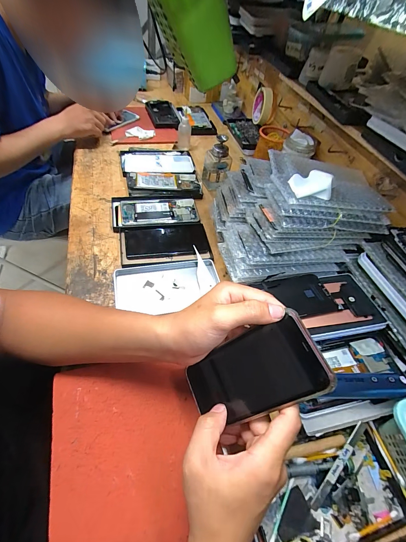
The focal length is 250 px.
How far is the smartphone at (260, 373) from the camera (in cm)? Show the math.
Edge pixels: (197, 408), (316, 345)
Physical span parallel to the image plane ≈ 13.6 cm
Span in the image = √((316 - 197)² + (408 - 345)²) = 135 px
Distance from the camera = focal length · physical span / span in the image = 250 · 13.6 / 135 = 25.2 cm
